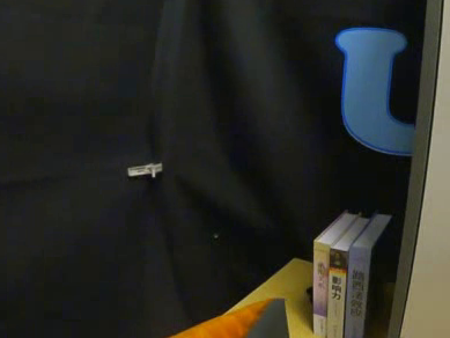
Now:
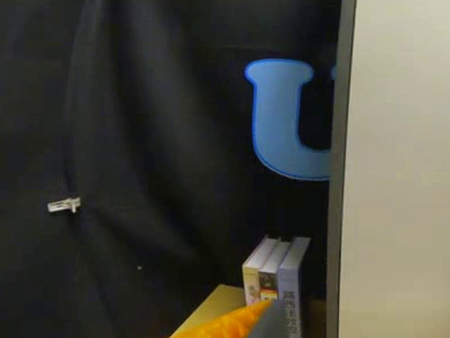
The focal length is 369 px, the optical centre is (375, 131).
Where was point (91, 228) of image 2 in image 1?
[171, 194]
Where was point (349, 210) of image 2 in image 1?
[432, 188]
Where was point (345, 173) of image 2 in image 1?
[429, 148]
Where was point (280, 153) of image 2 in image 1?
[369, 125]
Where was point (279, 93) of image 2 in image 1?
[370, 62]
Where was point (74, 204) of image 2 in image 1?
[155, 169]
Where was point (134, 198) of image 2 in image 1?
[217, 166]
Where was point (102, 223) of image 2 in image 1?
[182, 190]
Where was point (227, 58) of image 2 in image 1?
[318, 27]
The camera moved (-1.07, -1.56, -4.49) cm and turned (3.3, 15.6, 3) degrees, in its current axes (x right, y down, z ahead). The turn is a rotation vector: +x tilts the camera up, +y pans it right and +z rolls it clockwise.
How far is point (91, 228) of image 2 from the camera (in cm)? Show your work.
Match in image 1: (171, 194)
Lens distortion: too large to triangulate
Depth ≈ 72.2 cm
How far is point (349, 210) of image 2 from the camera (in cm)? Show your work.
Match in image 1: (432, 188)
Lens distortion: too large to triangulate
Depth ≈ 44.1 cm
